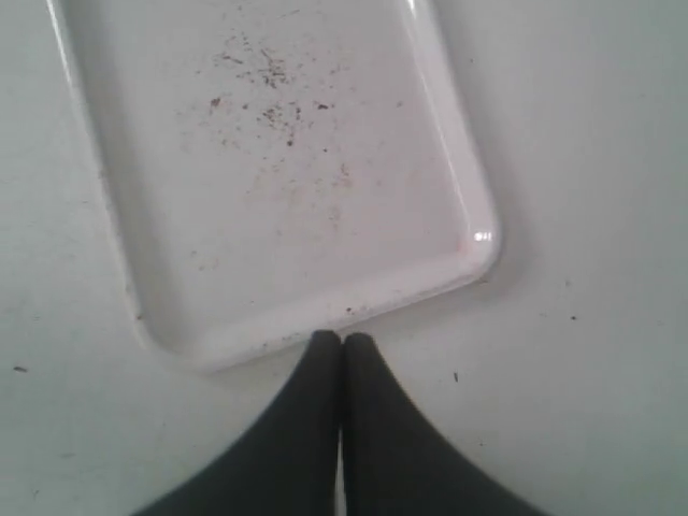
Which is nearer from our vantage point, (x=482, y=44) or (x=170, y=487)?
(x=170, y=487)

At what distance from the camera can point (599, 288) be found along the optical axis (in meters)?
0.303

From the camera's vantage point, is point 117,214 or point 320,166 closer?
point 117,214

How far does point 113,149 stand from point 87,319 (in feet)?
0.271

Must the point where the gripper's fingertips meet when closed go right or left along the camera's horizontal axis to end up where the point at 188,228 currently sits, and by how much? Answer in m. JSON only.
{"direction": "left", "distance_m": 0.076}

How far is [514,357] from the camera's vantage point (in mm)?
288

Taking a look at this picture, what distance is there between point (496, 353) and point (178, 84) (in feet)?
0.716

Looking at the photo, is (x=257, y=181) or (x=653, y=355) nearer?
(x=257, y=181)

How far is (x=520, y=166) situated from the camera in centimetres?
30.4

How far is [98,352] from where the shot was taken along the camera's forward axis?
250 mm

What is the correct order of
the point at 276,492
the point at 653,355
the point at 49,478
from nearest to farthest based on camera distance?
the point at 276,492, the point at 49,478, the point at 653,355

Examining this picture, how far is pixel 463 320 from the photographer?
286 mm

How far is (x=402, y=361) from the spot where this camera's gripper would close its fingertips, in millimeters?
163

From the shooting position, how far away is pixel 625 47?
32.7 centimetres

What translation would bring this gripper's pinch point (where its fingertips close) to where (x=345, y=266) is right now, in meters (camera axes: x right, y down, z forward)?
(0.002, -0.016, 0.156)

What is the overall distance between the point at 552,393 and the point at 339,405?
0.230 meters

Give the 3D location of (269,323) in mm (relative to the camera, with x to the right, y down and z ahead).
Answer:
(-36, 44, 263)

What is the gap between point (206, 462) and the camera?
0.828 ft

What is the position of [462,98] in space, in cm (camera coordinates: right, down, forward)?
(6.7, -7.6, 29.7)

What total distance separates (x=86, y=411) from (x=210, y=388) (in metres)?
0.055

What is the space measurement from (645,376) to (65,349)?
305 mm

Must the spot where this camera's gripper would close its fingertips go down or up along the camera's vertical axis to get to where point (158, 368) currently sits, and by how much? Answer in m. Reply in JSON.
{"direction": "down", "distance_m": 0.032}

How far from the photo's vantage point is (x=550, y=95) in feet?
1.029

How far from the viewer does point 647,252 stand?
1.024 ft

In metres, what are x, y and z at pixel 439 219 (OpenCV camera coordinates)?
(0.053, -0.008, 0.289)

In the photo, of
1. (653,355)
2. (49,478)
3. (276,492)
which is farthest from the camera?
(653,355)

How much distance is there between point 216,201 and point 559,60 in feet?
0.711
